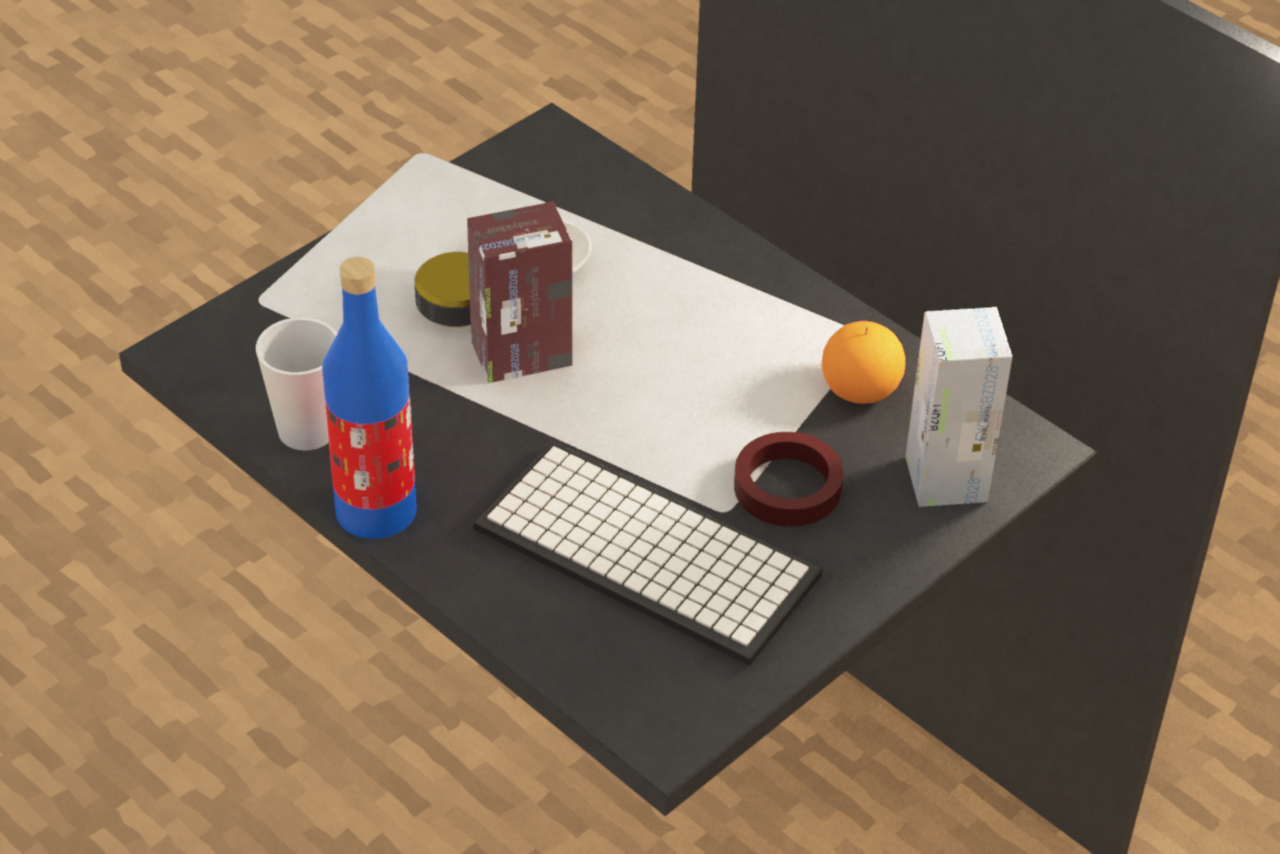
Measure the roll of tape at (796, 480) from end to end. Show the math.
Physical span ≈ 10.2 cm
Opposite edges: (734, 473), (841, 485)
Apparent span = √((841 - 734)² + (485 - 473)²) = 108 px
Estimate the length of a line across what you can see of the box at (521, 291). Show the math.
Physical span ≈ 10.0 cm
Opposite edges: (470, 293), (572, 290)
Apparent span = √((572 - 470)² + (293 - 290)²) = 102 px
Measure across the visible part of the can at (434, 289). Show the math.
Physical span ≈ 5.5 cm
Opposite edges: (415, 290), (469, 288)
Apparent span = √((469 - 415)² + (290 - 288)²) = 54 px
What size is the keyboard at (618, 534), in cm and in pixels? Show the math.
Physical span ≈ 30.1 cm
Opposite edges: (511, 482), (787, 618)
Apparent span = √((787 - 511)² + (618 - 482)²) = 308 px
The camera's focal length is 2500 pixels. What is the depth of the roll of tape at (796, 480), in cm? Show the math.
Distance from the camera = focal length × physical span / apparent span = 2500 × 10.2 / 108 = 236.1 cm
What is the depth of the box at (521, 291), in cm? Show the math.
Distance from the camera = focal length × physical span / apparent span = 2500 × 10.0 / 102 = 245.1 cm
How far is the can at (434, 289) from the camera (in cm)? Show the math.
Distance from the camera = focal length × physical span / apparent span = 2500 × 5.5 / 54 = 254.6 cm
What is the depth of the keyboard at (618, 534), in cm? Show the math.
Distance from the camera = focal length × physical span / apparent span = 2500 × 30.1 / 308 = 244.3 cm
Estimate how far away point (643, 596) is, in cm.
227.1
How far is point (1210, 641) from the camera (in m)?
3.493
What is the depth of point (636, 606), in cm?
227.1
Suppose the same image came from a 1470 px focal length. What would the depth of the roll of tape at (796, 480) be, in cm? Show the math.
Distance from the camera = focal length × physical span / apparent span = 1470 × 10.2 / 108 = 138.8 cm
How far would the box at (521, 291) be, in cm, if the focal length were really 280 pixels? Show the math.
Distance from the camera = focal length × physical span / apparent span = 280 × 10.0 / 102 = 27.5 cm
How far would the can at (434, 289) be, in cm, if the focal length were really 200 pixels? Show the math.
Distance from the camera = focal length × physical span / apparent span = 200 × 5.5 / 54 = 20.4 cm
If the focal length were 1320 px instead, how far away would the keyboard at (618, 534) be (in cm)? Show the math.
Distance from the camera = focal length × physical span / apparent span = 1320 × 30.1 / 308 = 129.0 cm
